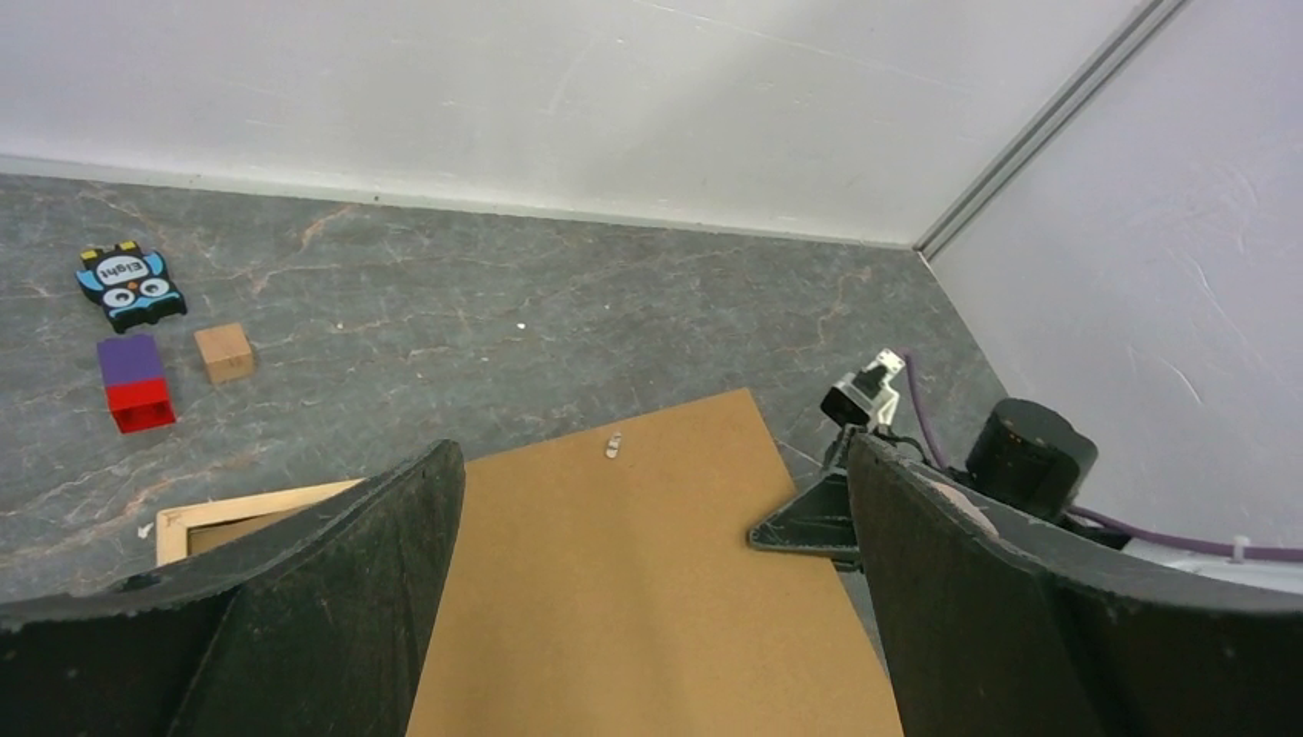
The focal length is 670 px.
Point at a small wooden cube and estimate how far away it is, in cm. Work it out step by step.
Location: (225, 350)
Opposite edges: (218, 326), (235, 380)
Span in pixels = sqrt((235 - 218)^2 + (380 - 326)^2) = 57 px
Actual span: about 4.2 cm
Distance = focal length * actual span / span in pixels = 670 * 4.2 / 57 = 49.4 cm
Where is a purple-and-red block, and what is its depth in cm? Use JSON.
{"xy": [134, 383], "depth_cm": 44.2}
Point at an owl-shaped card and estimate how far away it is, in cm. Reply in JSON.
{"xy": [131, 287], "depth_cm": 49.2}
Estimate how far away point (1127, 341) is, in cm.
77.9
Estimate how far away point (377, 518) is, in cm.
10.3
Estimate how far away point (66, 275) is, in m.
0.50
